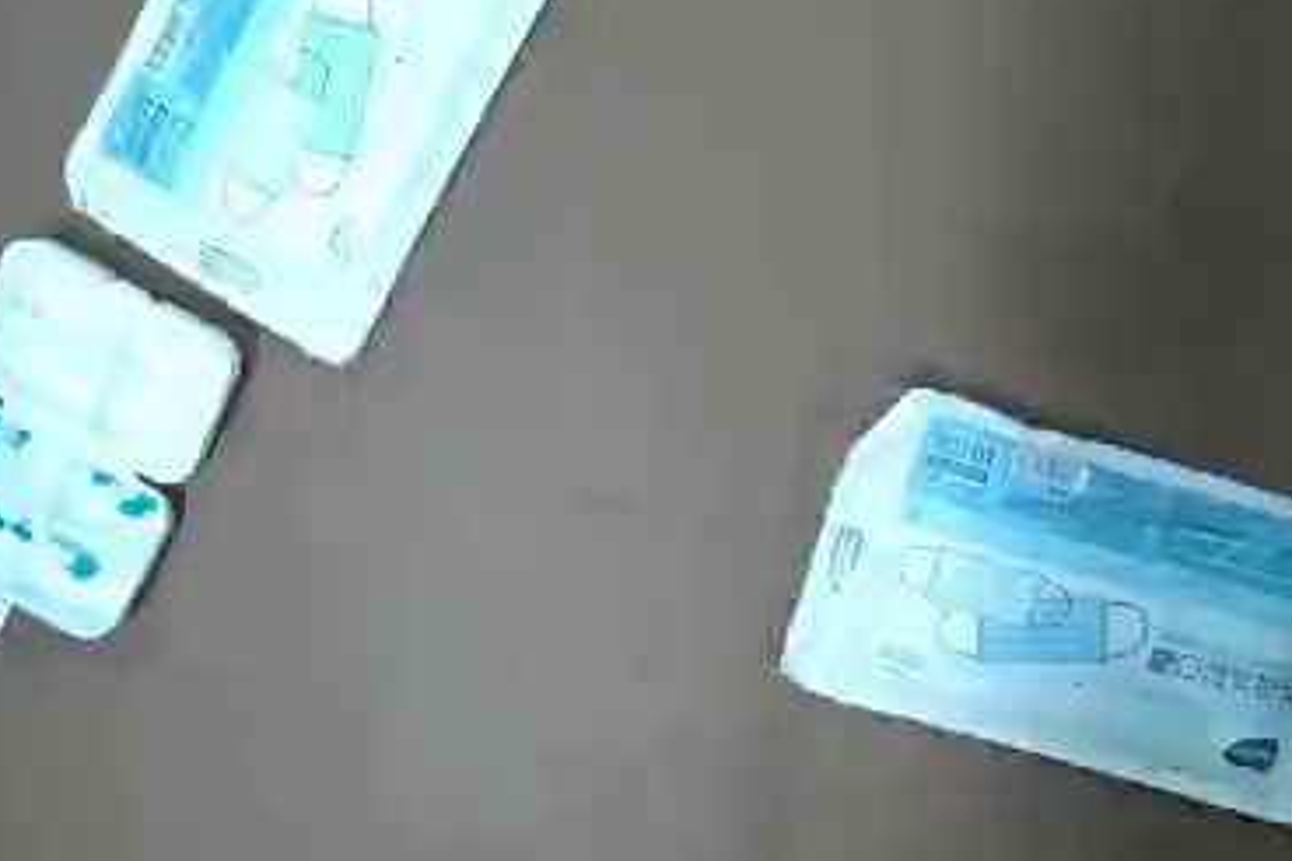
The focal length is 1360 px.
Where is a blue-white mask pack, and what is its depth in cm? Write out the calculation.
Position in the image: (1090, 600)
Edge pixels: (1040, 754), (1129, 452)
Apparent size = sqrt((1129 - 1040)**2 + (754 - 452)**2) = 315 px
Physical size ~ 14.2 cm
Distance = focal length * physical size / apparent size = 1360 * 14.2 / 315 = 61.3 cm
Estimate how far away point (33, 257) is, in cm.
58.9
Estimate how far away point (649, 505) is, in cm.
61.2
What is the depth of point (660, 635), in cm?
62.2
